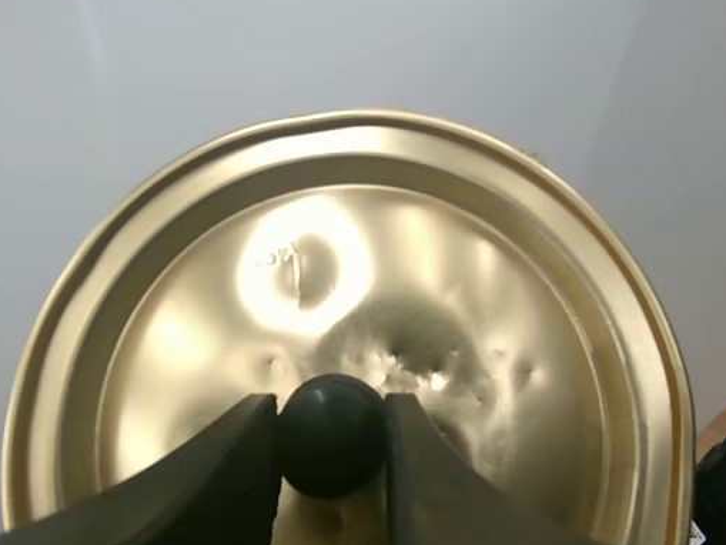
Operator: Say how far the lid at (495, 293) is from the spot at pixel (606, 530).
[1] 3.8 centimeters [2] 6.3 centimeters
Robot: [2] 6.3 centimeters
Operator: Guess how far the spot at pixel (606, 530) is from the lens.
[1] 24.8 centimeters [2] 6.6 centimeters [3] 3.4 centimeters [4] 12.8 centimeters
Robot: [4] 12.8 centimeters
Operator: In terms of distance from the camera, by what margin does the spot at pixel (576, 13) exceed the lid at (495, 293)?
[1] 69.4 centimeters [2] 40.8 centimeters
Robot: [2] 40.8 centimeters
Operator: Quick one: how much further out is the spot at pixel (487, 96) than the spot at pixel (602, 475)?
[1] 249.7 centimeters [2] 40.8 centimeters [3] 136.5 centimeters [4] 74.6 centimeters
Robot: [2] 40.8 centimeters
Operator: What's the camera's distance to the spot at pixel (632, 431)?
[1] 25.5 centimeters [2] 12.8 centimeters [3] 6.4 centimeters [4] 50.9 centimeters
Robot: [2] 12.8 centimeters
